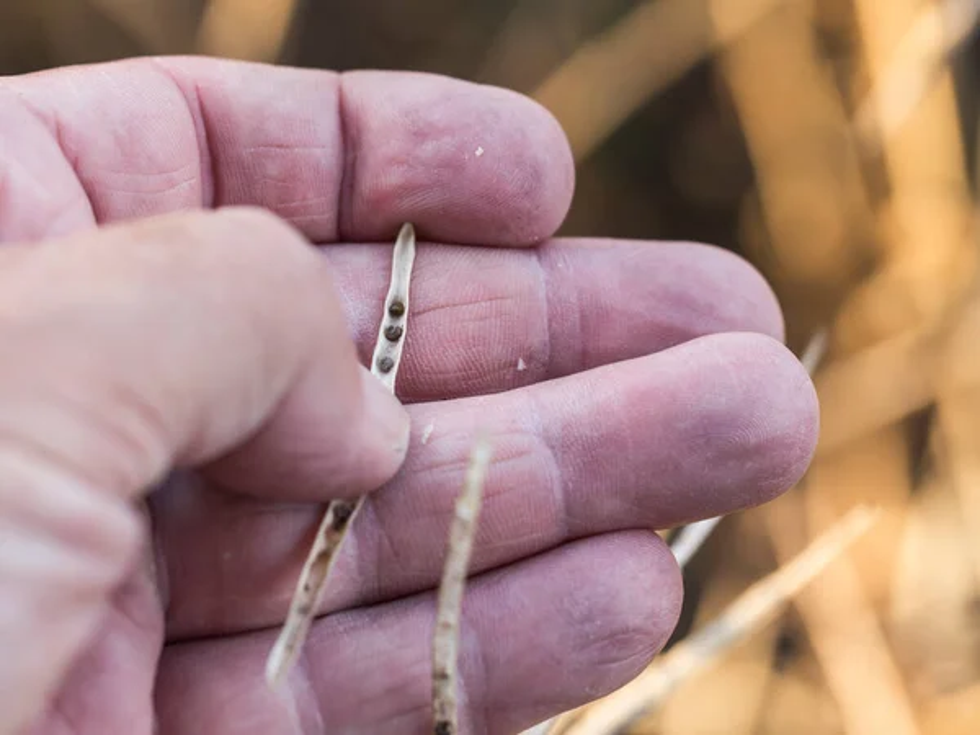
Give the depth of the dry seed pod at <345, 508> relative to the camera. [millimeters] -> ~168 mm
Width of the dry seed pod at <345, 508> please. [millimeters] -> ~3 mm
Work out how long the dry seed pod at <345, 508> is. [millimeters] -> ~55 mm
